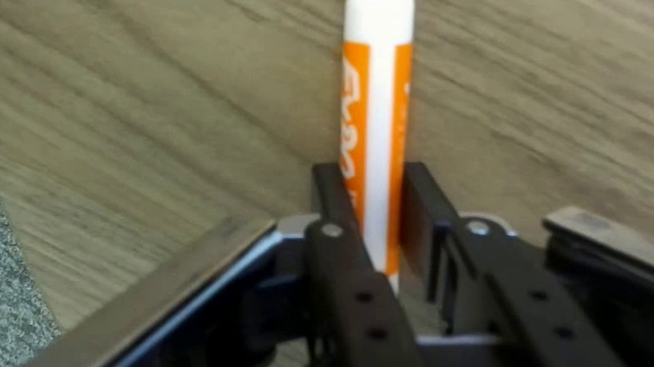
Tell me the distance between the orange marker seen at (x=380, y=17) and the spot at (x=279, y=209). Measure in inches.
3 inches.
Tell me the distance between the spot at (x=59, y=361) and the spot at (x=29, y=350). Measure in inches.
49 inches.
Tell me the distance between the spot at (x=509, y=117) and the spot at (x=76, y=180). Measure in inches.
5 inches.
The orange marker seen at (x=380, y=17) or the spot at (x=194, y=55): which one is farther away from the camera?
The spot at (x=194, y=55).
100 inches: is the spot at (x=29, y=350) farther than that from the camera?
No.
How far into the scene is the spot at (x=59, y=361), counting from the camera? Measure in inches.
3 inches.
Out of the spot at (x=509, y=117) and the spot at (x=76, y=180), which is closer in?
The spot at (x=509, y=117).
